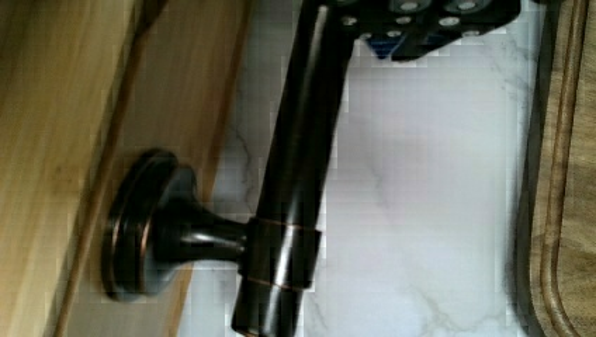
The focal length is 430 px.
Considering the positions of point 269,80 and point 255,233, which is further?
point 269,80

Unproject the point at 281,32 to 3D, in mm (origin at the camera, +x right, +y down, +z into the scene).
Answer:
(-13, -73, 242)

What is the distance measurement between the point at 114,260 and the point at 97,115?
0.138 ft

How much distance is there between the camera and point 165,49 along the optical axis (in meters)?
0.134

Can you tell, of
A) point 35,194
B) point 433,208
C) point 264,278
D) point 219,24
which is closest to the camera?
point 35,194

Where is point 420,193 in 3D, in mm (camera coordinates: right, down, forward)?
(61, 15, 229)

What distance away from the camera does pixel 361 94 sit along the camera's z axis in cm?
23.8

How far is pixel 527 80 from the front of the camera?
0.237 meters

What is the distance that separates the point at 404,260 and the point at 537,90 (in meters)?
0.117

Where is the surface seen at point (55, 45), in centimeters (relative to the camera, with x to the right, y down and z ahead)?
(-6.1, -2.9, 10.7)

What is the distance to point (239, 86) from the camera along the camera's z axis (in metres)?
0.238

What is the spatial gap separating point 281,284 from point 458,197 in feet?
0.447

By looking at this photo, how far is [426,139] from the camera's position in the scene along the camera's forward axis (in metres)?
0.234

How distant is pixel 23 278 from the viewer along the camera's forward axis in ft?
0.324

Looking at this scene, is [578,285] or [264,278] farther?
[578,285]

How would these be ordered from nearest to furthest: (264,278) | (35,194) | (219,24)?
(35,194) < (264,278) < (219,24)

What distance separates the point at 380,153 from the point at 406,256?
55mm

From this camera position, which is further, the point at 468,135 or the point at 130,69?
the point at 468,135

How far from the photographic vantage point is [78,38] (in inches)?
4.23

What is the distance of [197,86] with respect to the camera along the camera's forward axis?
17.3 cm

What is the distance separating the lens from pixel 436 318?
0.219 metres

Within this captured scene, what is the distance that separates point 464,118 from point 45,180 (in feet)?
0.656
